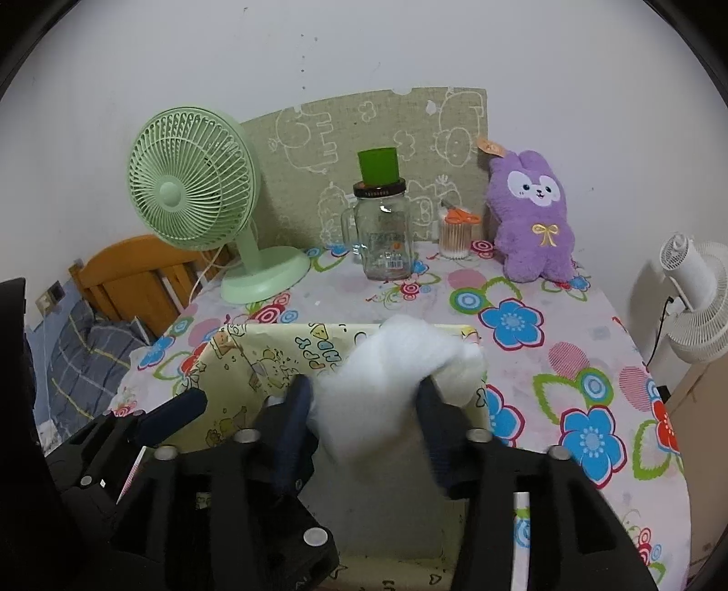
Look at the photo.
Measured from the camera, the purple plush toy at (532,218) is 32cm away.
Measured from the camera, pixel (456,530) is 14cm away.
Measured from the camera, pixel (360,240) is 38cm away.
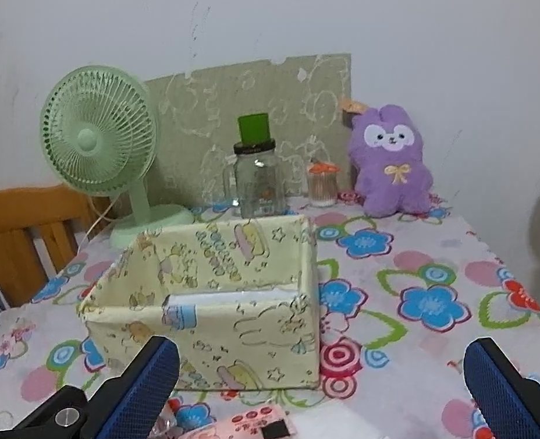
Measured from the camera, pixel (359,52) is 62cm away.
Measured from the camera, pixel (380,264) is 44cm away.
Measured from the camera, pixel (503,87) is 61cm away.
